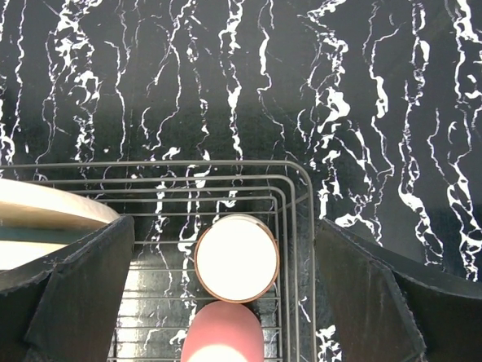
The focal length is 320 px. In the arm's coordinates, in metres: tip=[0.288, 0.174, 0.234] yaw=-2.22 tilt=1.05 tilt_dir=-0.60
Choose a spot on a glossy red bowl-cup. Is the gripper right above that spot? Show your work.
Glossy red bowl-cup: pixel (224, 340)
Going straight down, the gripper lands at: (233, 233)
Error right in the image ≈ -0.007 m
Error up in the image ≈ -0.078 m
Image right, in the arm's axes = (cos(yaw), sin(yaw)) = (cos(-2.22), sin(-2.22)) = (-0.605, -0.797)
Image up, in the arm's axes = (-sin(yaw), cos(yaw)) = (0.797, -0.605)
Move = error right × image right + error up × image up = -0.007 × (-0.605, -0.797) + (-0.078) × (0.797, -0.605) = (-0.058, 0.053) m
Goal = tip + move = (0.288, 0.174) + (-0.058, 0.053) = (0.230, 0.227) m
Distance to move = √((-0.058)² + 0.053²) = 0.079 m
Lined up (within 0.02 m)? 0.079 ≥ 0.02, so no
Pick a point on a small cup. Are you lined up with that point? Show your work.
Small cup: pixel (236, 253)
Going straight down, the gripper lands at: (233, 233)
Error right in the image ≈ 0.002 m
Error up in the image ≈ -0.016 m
Image right, in the arm's axes = (cos(yaw), sin(yaw)) = (cos(-2.22), sin(-2.22)) = (-0.605, -0.797)
Image up, in the arm's axes = (-sin(yaw), cos(yaw)) = (0.797, -0.605)
Move = error right × image right + error up × image up = 0.002 × (-0.605, -0.797) + (-0.016) × (0.797, -0.605) = (-0.014, 0.008) m
Goal = tip + move = (0.288, 0.174) + (-0.014, 0.008) = (0.274, 0.182) m
Distance to move = √((-0.014)² + 0.008²) = 0.016 m
Lined up (within 0.02 m)? 0.016 < 0.02, so yes
